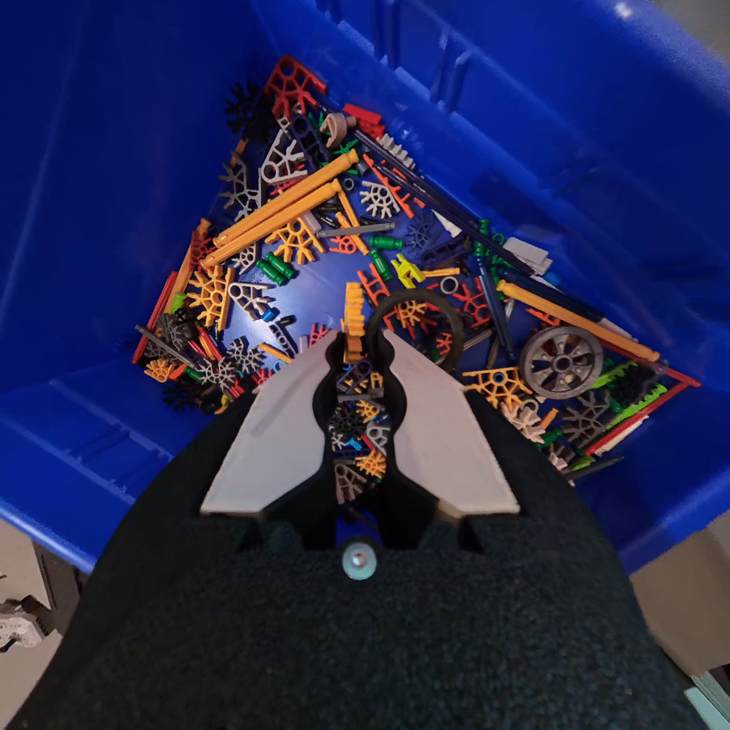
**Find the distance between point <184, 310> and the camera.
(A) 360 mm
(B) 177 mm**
(B)

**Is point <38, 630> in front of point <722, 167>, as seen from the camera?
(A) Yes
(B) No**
(B)

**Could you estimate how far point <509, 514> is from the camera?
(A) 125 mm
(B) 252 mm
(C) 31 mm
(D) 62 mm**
(D)

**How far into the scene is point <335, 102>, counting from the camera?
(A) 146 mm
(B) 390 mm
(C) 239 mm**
(A)

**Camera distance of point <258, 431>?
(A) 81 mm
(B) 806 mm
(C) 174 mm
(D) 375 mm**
(A)

